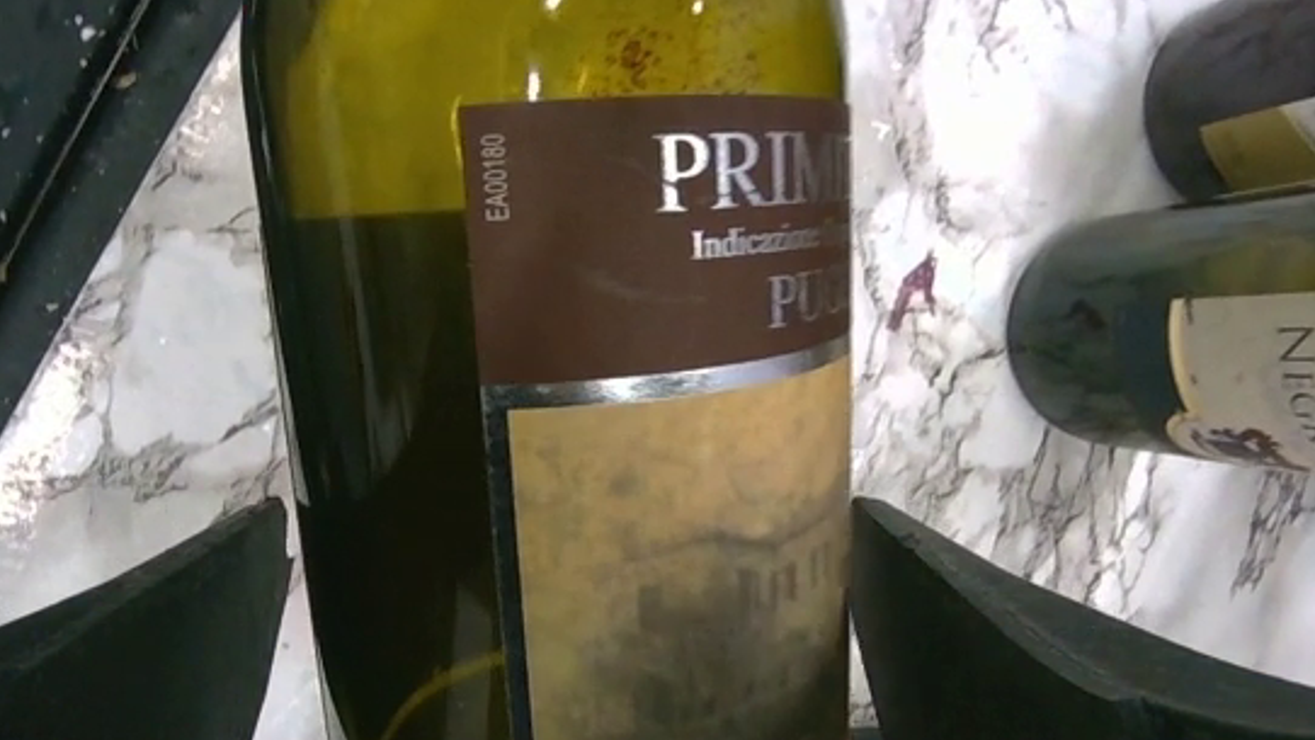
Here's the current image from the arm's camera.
Which side of the wine bottle at [1187, 331] do I nudge, left or right, so it ends up closer to the middle of the image?
right
Dragging the wine bottle at [1187, 331] to the left in the image: away from the centre or toward the centre?
toward the centre
